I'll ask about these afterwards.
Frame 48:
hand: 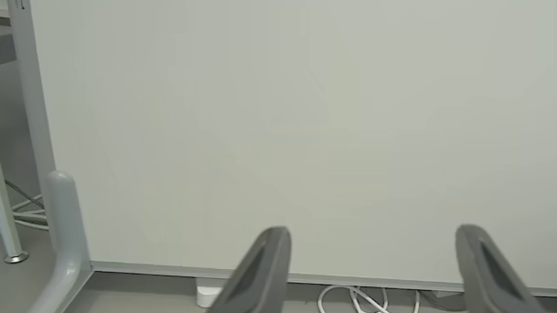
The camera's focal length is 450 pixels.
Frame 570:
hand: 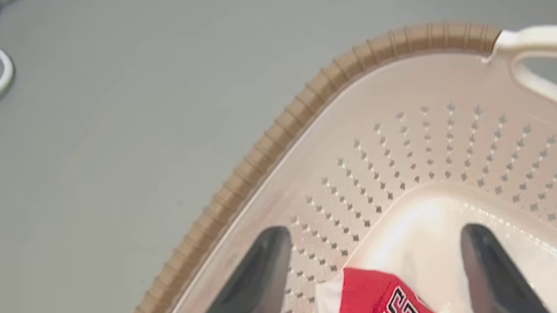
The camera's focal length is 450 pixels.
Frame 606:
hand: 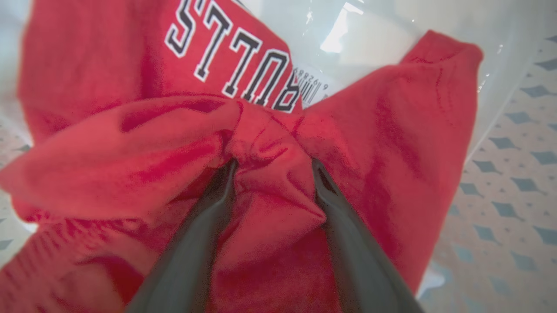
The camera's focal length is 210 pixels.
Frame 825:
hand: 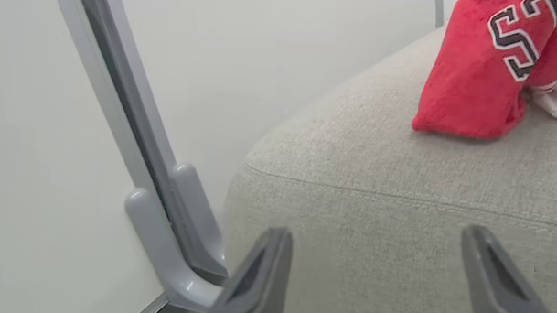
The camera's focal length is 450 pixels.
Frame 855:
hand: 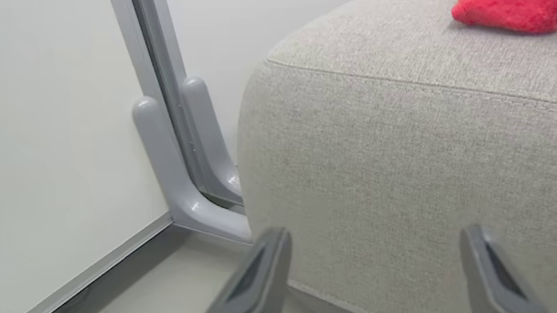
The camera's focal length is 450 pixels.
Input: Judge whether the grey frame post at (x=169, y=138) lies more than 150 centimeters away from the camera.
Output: No.
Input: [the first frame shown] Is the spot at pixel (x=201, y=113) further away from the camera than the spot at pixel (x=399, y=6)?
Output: Yes.
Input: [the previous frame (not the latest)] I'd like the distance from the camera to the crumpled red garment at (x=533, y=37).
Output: Close to 27.3 centimeters.
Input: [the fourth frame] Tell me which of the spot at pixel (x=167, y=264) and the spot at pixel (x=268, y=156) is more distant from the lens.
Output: The spot at pixel (x=167, y=264) is the farther one.
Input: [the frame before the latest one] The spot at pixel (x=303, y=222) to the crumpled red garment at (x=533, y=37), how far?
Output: The distance is about 21.7 centimeters.
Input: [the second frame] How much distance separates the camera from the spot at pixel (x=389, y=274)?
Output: 27.1 centimeters, roughly.
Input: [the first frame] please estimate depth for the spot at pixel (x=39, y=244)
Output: It's about 101.9 centimeters away.
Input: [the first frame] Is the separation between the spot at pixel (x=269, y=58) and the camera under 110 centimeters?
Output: Yes.
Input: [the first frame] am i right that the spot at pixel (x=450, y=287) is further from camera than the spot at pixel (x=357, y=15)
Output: Yes.
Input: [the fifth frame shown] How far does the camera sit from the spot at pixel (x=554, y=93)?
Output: Roughly 23.9 centimeters from the viewpoint.
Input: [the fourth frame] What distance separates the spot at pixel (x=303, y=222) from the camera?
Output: It's about 36.3 centimeters away.
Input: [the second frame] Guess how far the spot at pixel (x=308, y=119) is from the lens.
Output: The spot at pixel (x=308, y=119) sits about 19.2 centimeters away.
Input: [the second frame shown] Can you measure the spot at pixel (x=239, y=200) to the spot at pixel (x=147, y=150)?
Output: Close to 23.7 centimeters.
